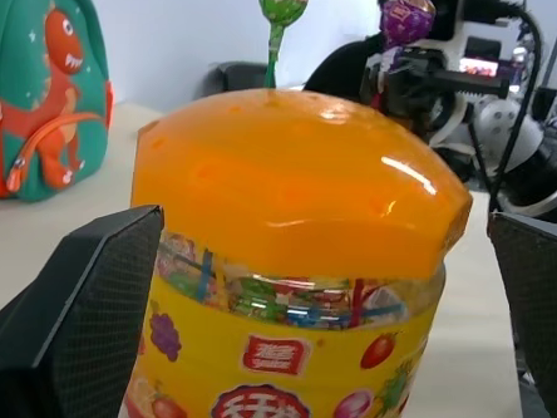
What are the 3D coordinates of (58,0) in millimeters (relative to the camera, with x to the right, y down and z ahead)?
(-219, -208, 489)

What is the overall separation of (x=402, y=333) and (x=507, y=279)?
0.066m

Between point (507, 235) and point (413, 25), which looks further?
point (413, 25)

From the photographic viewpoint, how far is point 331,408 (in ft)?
0.524

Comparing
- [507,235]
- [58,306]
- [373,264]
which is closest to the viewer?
[58,306]

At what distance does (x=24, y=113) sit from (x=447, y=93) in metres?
0.399

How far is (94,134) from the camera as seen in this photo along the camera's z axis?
0.572 metres

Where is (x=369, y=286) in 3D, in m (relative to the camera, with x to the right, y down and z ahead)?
(0.026, 0.023, 0.145)

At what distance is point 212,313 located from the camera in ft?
0.489

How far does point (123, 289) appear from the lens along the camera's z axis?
0.265 ft

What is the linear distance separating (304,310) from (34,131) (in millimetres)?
451

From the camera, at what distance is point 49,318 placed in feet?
0.201

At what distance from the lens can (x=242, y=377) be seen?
0.154 m

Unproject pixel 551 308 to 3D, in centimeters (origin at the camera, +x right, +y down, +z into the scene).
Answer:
(4.4, 1.6, 8.0)

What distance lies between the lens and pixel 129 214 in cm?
9.4

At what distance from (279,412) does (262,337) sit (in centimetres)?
2.9

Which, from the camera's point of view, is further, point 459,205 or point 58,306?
point 459,205

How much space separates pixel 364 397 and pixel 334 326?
3.3 cm

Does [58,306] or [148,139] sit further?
[148,139]

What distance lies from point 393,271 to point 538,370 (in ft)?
0.207

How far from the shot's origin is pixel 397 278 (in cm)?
14.6

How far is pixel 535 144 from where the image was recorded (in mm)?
391

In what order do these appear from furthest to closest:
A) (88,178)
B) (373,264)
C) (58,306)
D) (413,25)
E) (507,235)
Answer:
(88,178)
(413,25)
(373,264)
(507,235)
(58,306)
